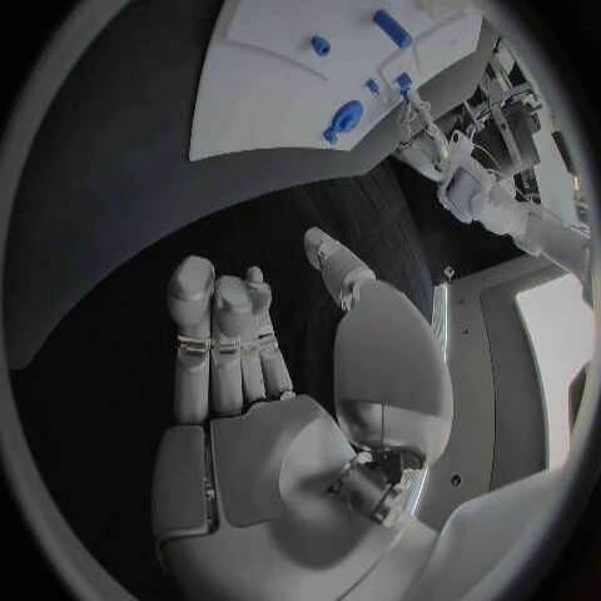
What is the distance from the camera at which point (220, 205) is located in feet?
0.87

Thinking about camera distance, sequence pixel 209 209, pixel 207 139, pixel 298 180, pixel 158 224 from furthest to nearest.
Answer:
pixel 298 180 → pixel 209 209 → pixel 158 224 → pixel 207 139

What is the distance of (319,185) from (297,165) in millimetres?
681

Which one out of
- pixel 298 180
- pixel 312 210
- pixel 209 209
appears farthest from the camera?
pixel 312 210

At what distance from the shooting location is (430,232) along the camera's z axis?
2362mm

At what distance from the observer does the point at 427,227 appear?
92.43 inches

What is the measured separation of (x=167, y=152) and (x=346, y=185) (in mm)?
1238

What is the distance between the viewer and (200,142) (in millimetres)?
128

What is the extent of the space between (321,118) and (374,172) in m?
1.81

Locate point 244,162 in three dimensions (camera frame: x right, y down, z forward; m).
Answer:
(-0.076, -0.166, 0.213)

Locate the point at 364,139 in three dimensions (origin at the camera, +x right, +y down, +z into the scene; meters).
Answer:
(0.193, -0.358, 0.364)

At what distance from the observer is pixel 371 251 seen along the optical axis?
3.879 ft

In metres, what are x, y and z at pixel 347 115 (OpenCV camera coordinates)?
(0.085, -0.242, 0.205)

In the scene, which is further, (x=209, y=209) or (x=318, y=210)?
(x=318, y=210)

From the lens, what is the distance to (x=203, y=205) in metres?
0.23

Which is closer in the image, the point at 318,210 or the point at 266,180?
the point at 266,180

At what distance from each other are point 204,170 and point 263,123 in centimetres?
8.8

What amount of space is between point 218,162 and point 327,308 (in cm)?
71.2

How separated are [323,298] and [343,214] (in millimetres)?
522

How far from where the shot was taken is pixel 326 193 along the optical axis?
0.94 m

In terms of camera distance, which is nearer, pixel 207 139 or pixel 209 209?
pixel 207 139

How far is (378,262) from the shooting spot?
1.24 metres

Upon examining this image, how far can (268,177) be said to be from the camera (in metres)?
0.30
